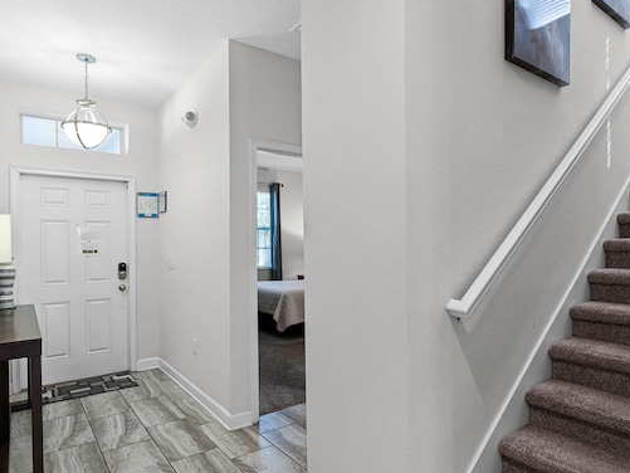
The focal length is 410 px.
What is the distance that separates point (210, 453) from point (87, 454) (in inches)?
29.4

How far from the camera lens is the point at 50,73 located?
359 centimetres

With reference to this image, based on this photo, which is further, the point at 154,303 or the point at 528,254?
the point at 154,303

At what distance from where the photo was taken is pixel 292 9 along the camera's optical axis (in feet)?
8.56

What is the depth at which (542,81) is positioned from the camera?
6.50 ft

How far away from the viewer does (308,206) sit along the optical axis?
6.55 ft

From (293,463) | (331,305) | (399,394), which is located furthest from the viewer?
(293,463)

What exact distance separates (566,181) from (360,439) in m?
1.63

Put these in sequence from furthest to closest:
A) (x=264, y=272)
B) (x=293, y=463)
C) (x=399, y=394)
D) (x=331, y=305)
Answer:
(x=264, y=272) → (x=293, y=463) → (x=331, y=305) → (x=399, y=394)

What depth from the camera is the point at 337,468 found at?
182 centimetres

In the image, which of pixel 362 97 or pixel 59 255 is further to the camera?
pixel 59 255

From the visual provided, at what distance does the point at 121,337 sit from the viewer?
14.1 ft

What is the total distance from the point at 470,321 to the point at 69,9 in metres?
2.90

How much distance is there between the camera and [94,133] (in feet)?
11.1

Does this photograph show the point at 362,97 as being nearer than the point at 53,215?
Yes

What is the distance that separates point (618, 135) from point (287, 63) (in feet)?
7.81

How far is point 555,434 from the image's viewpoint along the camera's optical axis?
5.61 feet

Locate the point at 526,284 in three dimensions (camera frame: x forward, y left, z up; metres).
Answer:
(1.86, -0.99, -0.23)

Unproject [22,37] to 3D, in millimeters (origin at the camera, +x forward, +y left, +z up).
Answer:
(2970, 1988, 1359)

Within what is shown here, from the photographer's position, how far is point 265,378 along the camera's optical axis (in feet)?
12.8

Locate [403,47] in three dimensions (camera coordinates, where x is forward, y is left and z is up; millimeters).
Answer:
(1481, -321, 684)

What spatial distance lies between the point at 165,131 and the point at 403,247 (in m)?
3.43

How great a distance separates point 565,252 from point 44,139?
14.3ft
